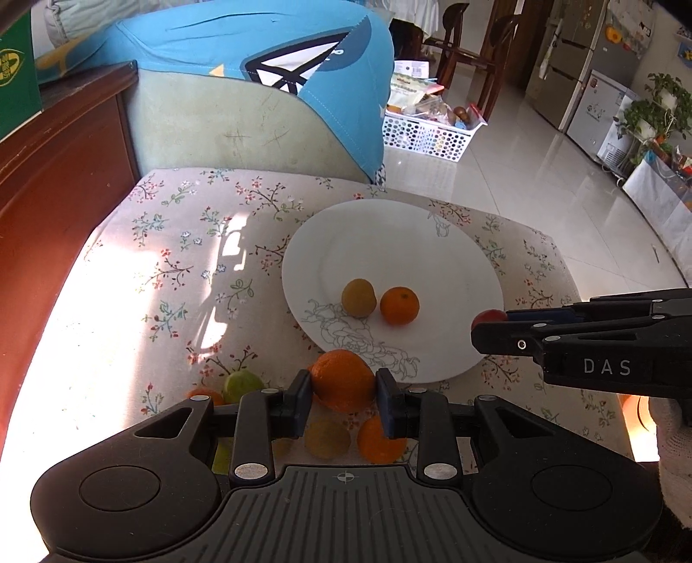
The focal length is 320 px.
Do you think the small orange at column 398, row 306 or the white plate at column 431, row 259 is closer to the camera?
the small orange
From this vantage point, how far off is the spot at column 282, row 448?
18.6 centimetres
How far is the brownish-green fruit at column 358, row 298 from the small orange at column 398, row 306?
3.2 centimetres
